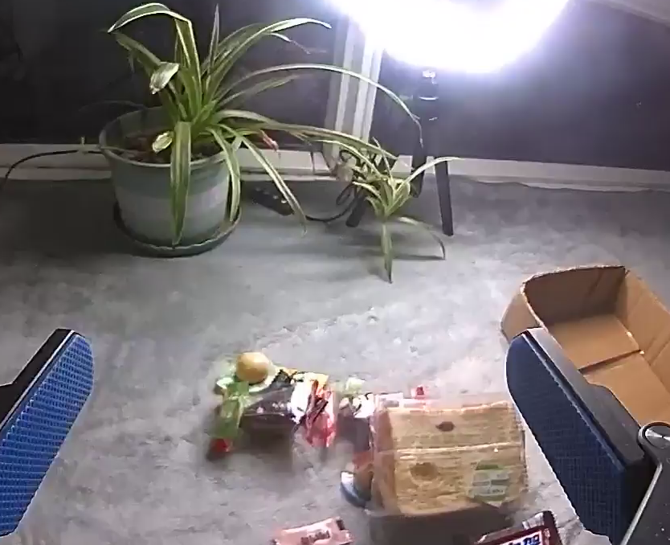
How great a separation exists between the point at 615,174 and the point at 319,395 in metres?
0.731

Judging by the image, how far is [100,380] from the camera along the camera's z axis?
1.263 ft

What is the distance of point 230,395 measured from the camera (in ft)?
1.225

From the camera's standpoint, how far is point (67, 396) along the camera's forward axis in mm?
94

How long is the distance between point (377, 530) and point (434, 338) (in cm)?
21.1

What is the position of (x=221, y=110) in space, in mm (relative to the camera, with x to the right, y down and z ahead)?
(-123, -173, 504)

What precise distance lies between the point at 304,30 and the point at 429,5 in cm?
19.7

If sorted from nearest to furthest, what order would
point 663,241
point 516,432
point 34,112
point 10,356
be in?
point 516,432 → point 10,356 → point 34,112 → point 663,241

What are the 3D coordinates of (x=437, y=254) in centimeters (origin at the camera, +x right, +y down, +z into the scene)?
(12.4, -2.0, 59.0)

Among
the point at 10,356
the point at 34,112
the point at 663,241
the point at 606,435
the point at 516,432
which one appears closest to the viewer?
the point at 606,435

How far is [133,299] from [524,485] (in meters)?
0.388

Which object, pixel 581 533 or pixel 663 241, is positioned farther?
pixel 663 241

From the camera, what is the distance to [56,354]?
0.299ft

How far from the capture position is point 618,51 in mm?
666

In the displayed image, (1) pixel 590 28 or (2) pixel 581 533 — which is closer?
(2) pixel 581 533

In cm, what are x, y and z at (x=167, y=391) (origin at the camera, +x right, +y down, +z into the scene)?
(-13.7, 10.4, 39.1)

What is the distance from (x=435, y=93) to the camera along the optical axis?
51.5cm

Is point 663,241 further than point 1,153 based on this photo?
Yes

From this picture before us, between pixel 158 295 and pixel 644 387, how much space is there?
0.514 metres

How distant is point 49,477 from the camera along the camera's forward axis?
1.000 feet

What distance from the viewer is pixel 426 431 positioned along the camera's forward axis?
13.17 inches

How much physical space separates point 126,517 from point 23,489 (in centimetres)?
27.7

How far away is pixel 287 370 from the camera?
42.4 cm
